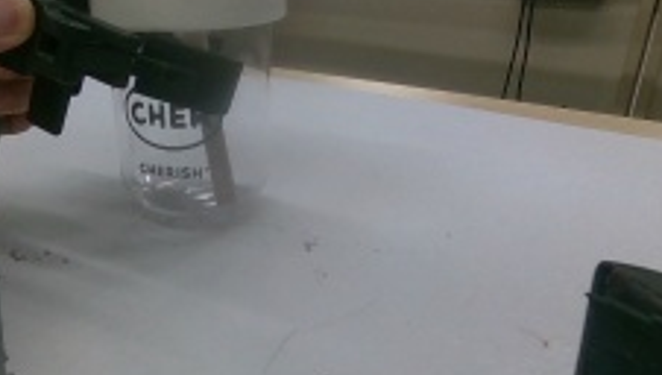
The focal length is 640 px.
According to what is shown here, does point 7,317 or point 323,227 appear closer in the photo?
point 7,317

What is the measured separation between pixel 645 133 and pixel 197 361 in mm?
387

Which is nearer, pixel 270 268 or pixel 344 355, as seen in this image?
pixel 344 355

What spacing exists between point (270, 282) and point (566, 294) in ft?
0.37

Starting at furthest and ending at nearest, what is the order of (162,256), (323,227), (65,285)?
(323,227) > (162,256) > (65,285)

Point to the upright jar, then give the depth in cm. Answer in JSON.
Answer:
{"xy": [171, 156], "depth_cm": 27.7}

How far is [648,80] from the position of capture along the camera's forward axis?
1.44 metres

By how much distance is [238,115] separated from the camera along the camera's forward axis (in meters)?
0.28

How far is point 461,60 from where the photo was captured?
157.2 centimetres

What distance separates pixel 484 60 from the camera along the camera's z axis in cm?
155.0

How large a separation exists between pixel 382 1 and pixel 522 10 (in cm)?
31.6

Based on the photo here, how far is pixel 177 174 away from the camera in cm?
28.1

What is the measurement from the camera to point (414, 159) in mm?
378

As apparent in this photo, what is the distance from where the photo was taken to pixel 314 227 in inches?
11.87

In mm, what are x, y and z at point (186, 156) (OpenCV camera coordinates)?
(-64, -14, 277)

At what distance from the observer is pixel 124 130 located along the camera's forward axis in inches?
11.13

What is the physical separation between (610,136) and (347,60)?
1.31 metres

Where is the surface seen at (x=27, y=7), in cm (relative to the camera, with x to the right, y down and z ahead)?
(-10.3, -6.2, 21.0)
